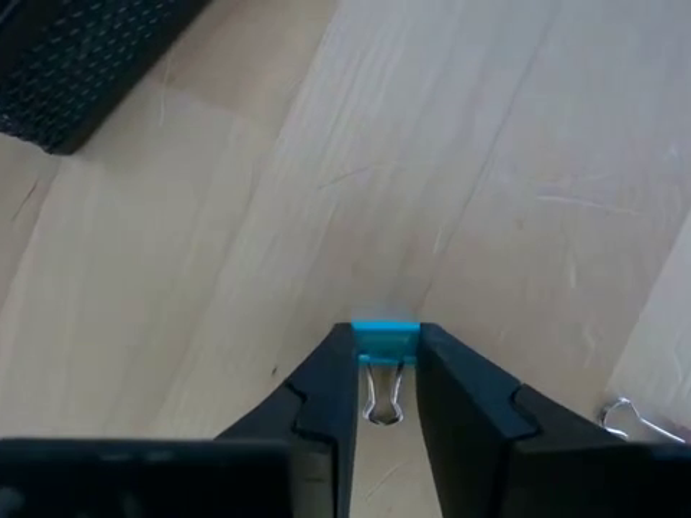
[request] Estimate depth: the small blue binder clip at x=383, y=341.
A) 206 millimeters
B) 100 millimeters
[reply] B
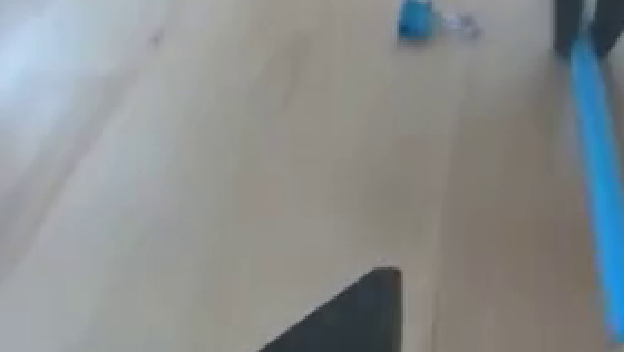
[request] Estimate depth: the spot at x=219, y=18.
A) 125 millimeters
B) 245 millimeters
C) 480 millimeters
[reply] B
